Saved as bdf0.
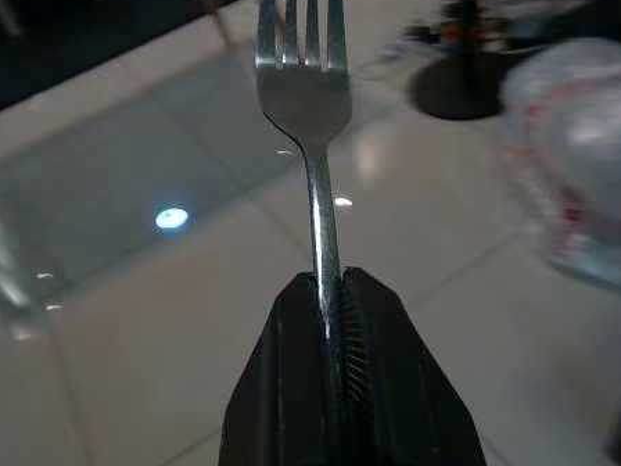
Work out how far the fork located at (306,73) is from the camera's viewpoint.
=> about 13.1cm
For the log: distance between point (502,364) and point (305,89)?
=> about 90.7cm
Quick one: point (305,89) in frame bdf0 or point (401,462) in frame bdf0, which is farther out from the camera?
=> point (305,89) in frame bdf0
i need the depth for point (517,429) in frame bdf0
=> about 87.8cm
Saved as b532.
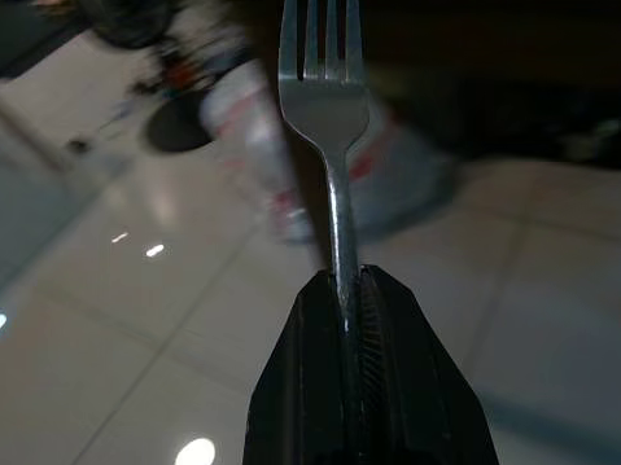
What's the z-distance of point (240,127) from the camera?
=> about 115.6cm
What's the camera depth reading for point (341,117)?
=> about 13.0cm
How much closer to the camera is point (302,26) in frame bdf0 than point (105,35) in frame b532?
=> 120.6cm
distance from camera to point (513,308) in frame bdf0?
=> about 101.2cm
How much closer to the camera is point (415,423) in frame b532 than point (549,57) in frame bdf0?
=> 105.2cm
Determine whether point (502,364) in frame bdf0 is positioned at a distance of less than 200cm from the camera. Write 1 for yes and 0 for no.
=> 1
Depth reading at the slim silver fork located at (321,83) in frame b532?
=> about 13.4cm
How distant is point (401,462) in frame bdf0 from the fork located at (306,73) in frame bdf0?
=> about 9.2cm
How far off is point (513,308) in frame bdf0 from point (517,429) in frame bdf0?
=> about 21.6cm
